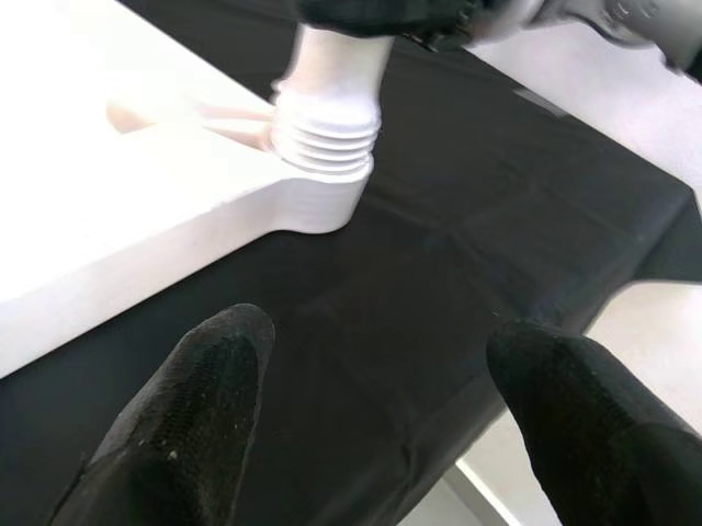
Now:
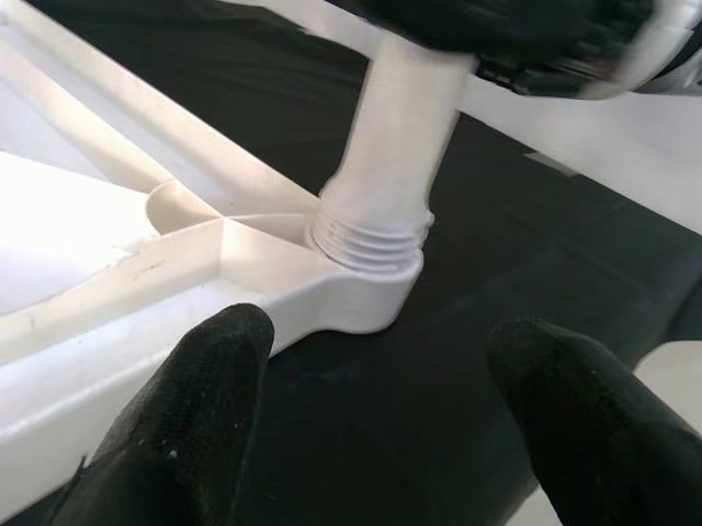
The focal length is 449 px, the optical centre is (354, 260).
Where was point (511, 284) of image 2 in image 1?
[477, 210]
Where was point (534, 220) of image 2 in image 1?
[512, 153]
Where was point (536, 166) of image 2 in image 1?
[524, 102]
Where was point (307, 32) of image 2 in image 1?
out of view
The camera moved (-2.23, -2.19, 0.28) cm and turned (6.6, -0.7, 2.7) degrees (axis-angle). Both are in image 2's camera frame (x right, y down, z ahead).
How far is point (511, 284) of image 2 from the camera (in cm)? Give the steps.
In image 1: (477, 210)
Lens distortion: small
Without the rotation = (477, 210) rotated by (-6.6, 0.7, -2.7) degrees = (481, 256)
Parallax in x = 481 - 511 = -30 px
Pixels from centre = 481 - 354 = 127 px
Depth = (focal length * move right - pixels from centre * move ahead) / parallax = (449 * (-2.23) - 127 * 0.28) / (-30) = (-1001.27 - 35.56) / (-30) = -1036.83 / (-30) = 34.6 cm
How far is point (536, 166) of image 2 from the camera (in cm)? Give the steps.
In image 1: (524, 102)
Lens distortion: small
Without the rotation = (524, 102) rotated by (-6.6, 0.7, -2.7) degrees = (518, 150)
Parallax in x = 518 - 536 = -18 px
Pixels from centre = 518 - 354 = 164 px
Depth = (focal length * move right - pixels from centre * move ahead) / parallax = (449 * (-2.23) - 164 * 0.28) / (-18) = (-1001.27 - 45.92) / (-18) = -1047.19 / (-18) = 58.2 cm
